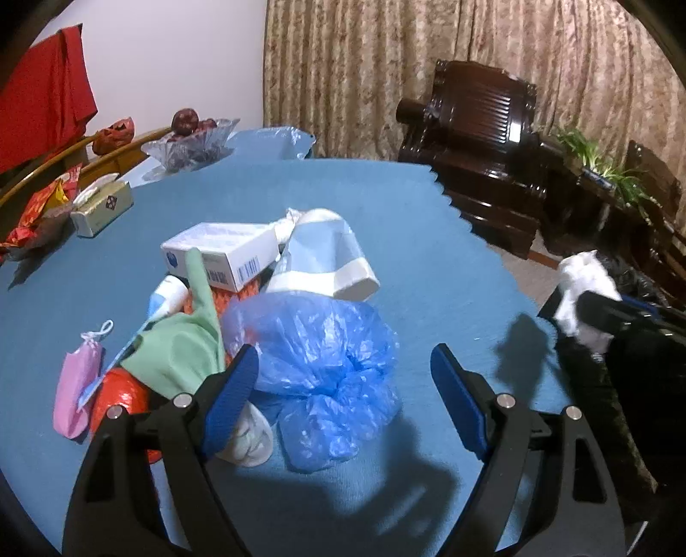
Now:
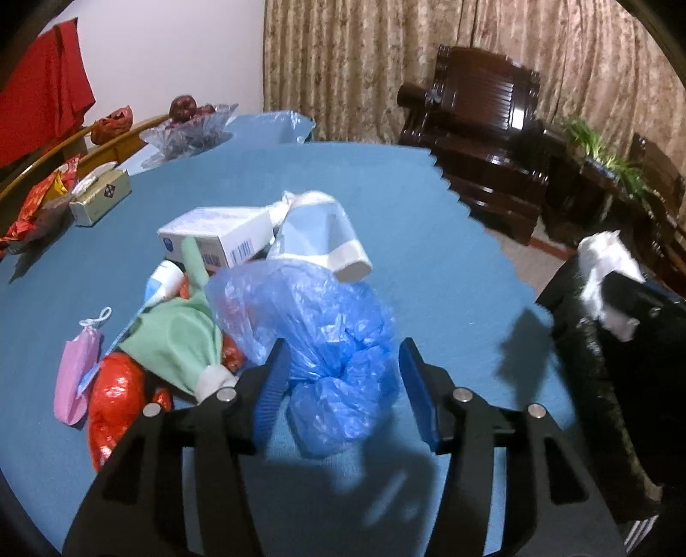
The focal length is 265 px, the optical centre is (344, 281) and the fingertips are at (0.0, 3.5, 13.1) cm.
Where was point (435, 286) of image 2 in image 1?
[440, 303]
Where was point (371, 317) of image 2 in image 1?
[374, 337]
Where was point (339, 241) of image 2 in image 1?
[346, 259]
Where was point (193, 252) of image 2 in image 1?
[197, 267]
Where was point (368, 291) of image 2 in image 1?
[372, 312]
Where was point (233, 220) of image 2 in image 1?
[238, 237]
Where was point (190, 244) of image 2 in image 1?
[195, 259]
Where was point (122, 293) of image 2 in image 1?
[124, 306]
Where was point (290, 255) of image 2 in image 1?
[297, 273]
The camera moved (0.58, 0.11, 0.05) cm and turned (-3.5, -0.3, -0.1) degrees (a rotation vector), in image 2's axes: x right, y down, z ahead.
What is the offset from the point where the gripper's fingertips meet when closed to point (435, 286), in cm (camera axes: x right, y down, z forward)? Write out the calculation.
Same point in image 1: (440, 303)
Lens distortion: small
Without the rotation = (440, 303) rotated by (3.5, 0.3, 0.1) degrees = (441, 287)
Parallax in x = 441 - 435 = 6 px, too small to triangulate
Depth ≈ 20.8 cm
Right of the camera ≈ 7.4 cm
Down from the camera ≈ 0.4 cm
Offset = (right, down, depth) - fingertips = (7.4, 0.4, 20.8) - (0.0, 3.5, 13.1) = (7.4, -3.1, 7.7) cm
Between the fingers? no
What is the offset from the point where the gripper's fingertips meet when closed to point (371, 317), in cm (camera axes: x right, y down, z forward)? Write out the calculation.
Same point in image 1: (374, 337)
Lens distortion: small
Without the rotation = (374, 337) rotated by (3.5, 0.3, 0.1) degrees = (375, 320)
Parallax in x = 375 - 371 = 4 px, too small to triangulate
Depth ≈ 14.2 cm
Right of the camera = (x - centre x) × depth / focal length = (371 - 344) × 14.2 / 265 = 1.4 cm
Down from the camera = (y - centre y) × depth / focal length = (317 - 281) × 14.2 / 265 = 1.9 cm
Offset = (right, down, depth) - fingertips = (1.4, 1.9, 14.2) - (0.0, 3.5, 13.1) = (1.4, -1.6, 1.1) cm
Between the fingers? maybe
